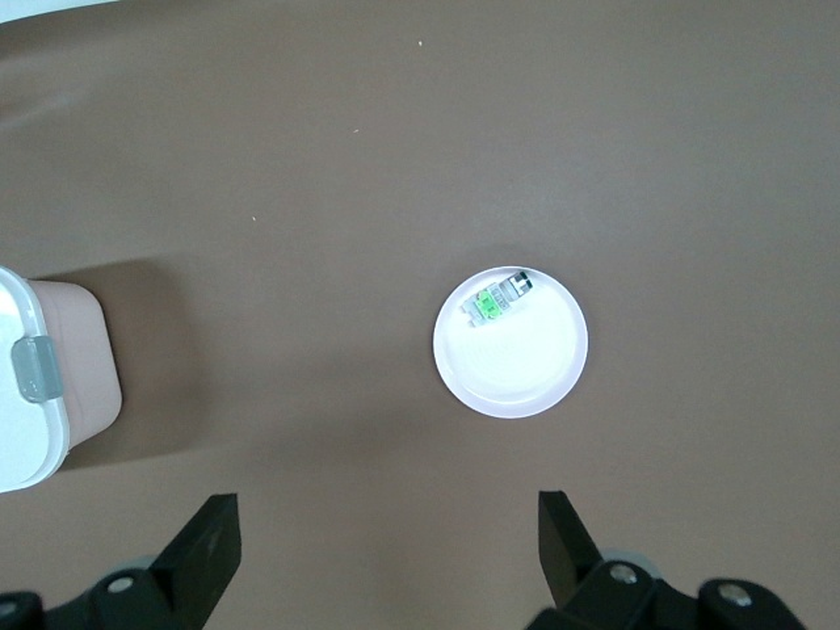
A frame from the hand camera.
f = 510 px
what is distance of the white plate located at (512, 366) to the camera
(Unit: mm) 627 mm
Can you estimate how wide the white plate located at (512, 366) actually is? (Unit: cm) 18.4 cm
